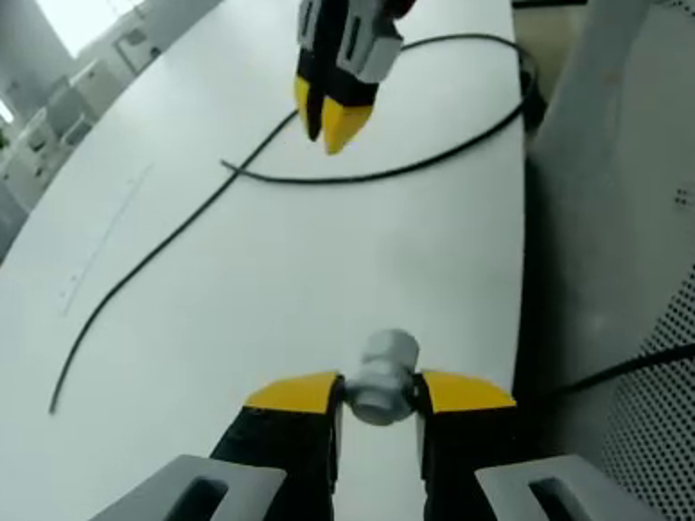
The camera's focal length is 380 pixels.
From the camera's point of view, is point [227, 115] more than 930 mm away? No.
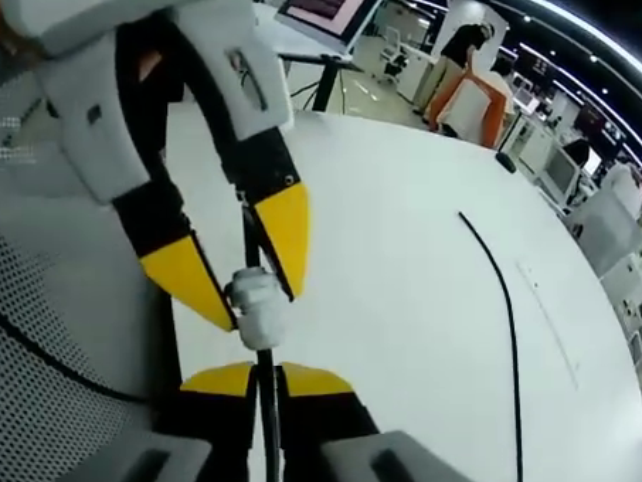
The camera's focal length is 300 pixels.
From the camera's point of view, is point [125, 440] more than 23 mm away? Yes.
